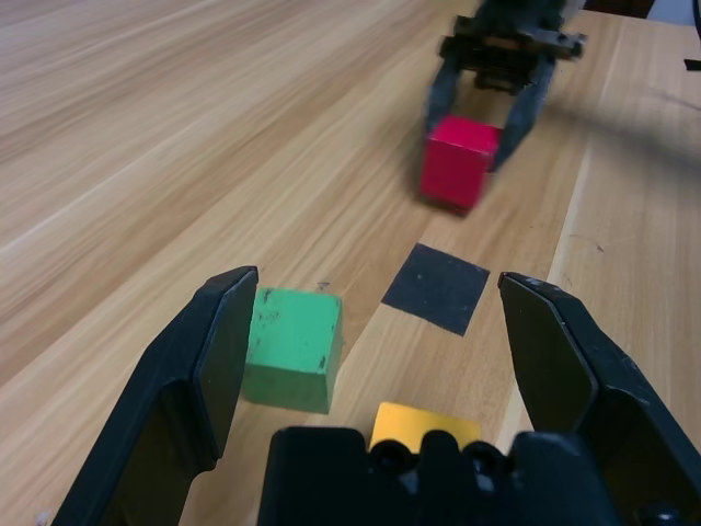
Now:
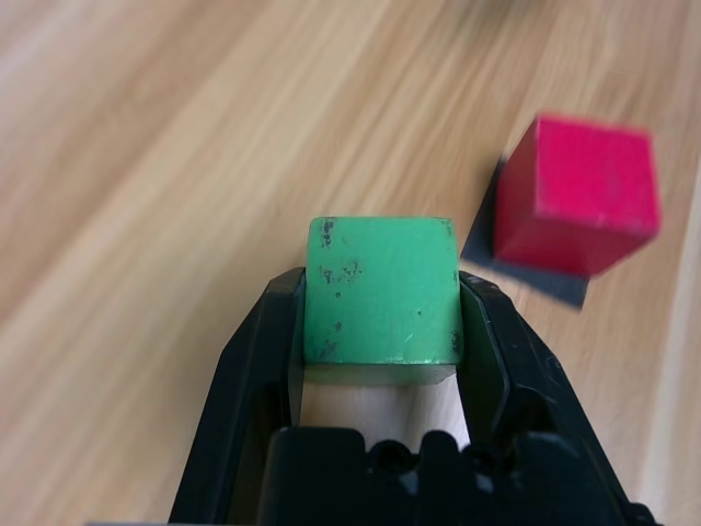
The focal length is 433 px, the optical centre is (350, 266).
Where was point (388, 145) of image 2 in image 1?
[343, 234]
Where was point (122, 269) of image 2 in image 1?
[156, 295]
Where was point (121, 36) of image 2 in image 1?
[179, 166]
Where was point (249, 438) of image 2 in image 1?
on the gripper
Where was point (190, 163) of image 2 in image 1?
[211, 238]
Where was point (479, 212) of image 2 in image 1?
[399, 275]
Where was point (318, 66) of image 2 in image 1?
[303, 187]
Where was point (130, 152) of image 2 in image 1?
[174, 230]
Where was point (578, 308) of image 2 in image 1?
[461, 335]
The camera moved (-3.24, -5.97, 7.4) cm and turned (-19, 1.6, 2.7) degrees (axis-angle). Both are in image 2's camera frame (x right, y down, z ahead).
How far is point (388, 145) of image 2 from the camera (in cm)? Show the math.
In image 1: (343, 234)
Lens distortion: small
With the camera's turn undone = (343, 234) rotated by (19, -1.6, -2.7) degrees = (324, 81)
Parallax in x = 324 - 388 = -64 px
Pixels from centre = 324 - 350 = -26 px
Depth = (focal length × move right - pixels from centre × move ahead) / parallax = (433 × (-3.24) - (-26) × 7.4) / (-64) = (-1402.92 - (-192.4)) / (-64) = -1210.52 / (-64) = 18.9 cm
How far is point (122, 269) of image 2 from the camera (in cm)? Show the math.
In image 1: (156, 295)
Lens distortion: small
With the camera's turn undone = (156, 295) rotated by (19, -1.6, -2.7) degrees = (133, 158)
Parallax in y = 158 - 269 = -111 px
Pixels from centre = 158 - 266 = -108 px
Depth = (focal length × move down - pixels from centre × move ahead) / parallax = (433 × (-5.97) - (-108) × 7.4) / (-111) = (-2585.01 - (-799.2)) / (-111) = -1785.81 / (-111) = 16.1 cm
